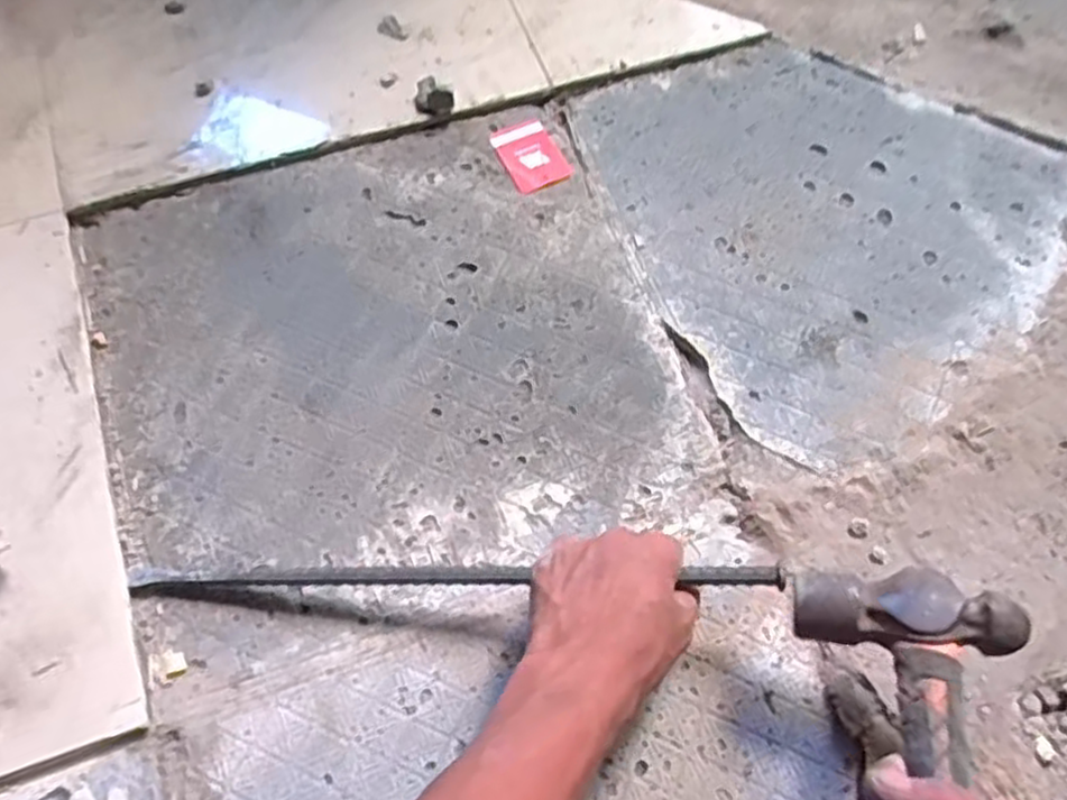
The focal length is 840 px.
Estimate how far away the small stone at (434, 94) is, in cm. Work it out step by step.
Edges: (433, 76), (433, 117)
True size ≈ 3.4 cm
Apparent size = 117 - 76 = 41 px
Depth = focal length · true size / apparent size = 840 · 3.4 / 41 = 69.7 cm
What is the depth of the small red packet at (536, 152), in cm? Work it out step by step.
Edges: (512, 125), (549, 185)
True size ≈ 5.7 cm
Apparent size = √((549 - 512)² + (185 - 125)²) = 70 px
Depth = focal length · true size / apparent size = 840 · 5.7 / 70 = 68.4 cm
